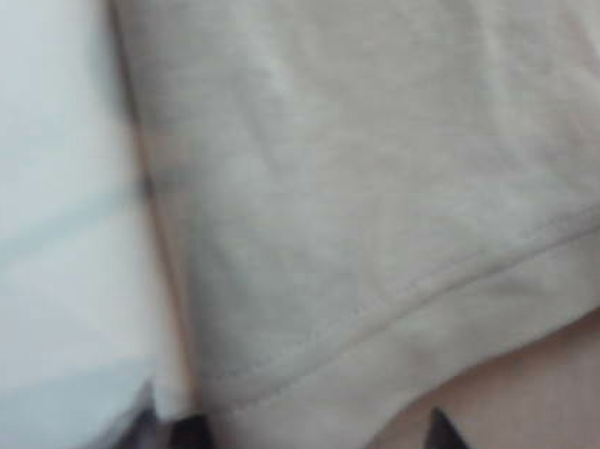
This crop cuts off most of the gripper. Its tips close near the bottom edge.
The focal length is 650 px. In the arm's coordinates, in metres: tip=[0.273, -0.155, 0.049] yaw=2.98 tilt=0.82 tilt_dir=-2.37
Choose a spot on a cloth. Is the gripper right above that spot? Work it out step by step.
Cloth: at (440, 62)
Going straight down, the gripper lands at: (236, 405)
Error right in the picture ~ 0.045 m
Error up in the picture ~ 0.069 m
Picture right, in the arm's axes = (cos(yaw), sin(yaw)) = (cos(2.98), sin(2.98)) = (-0.987, 0.161)
Picture up, in the arm's axes = (-sin(yaw), cos(yaw)) = (-0.161, -0.987)
Move = error right * picture right + error up * picture up = 0.045 * (-0.987, 0.161) + 0.069 * (-0.161, -0.987) = (-0.056, -0.061) m
Target = tip + move = (0.273, -0.155) + (-0.056, -0.061) = (0.217, -0.216) m
Length of the move = sqrt((-0.056)**2 + (-0.061)**2) = 0.083 m
Lined up (within 0.02 m)? 0.083 >= 0.02, so no
